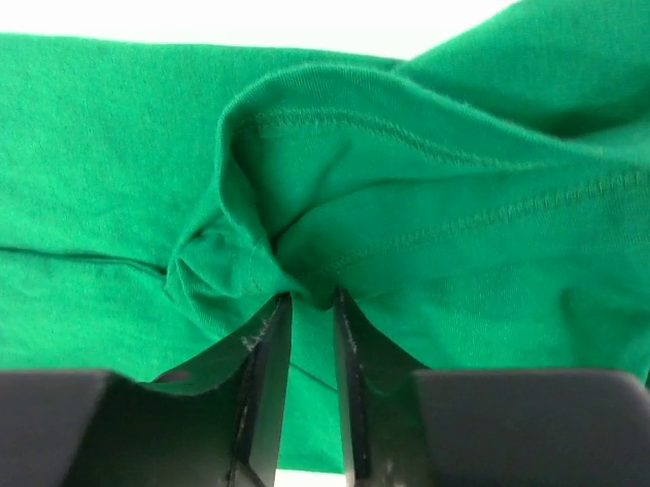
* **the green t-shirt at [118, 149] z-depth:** 0.152 meters
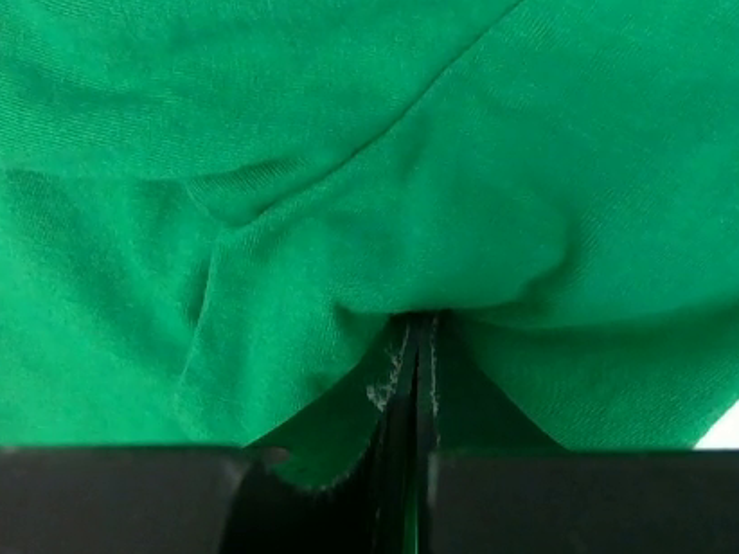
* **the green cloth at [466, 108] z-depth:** 0.117 meters
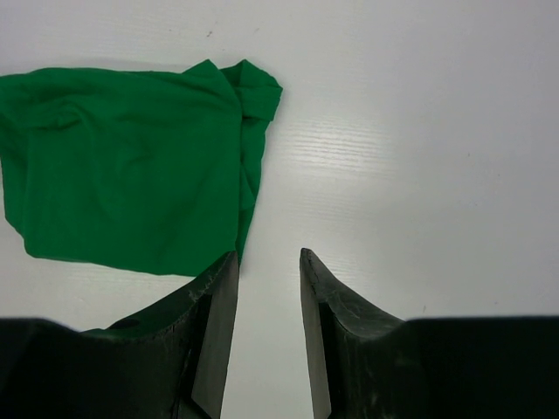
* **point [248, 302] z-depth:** 0.370 meters
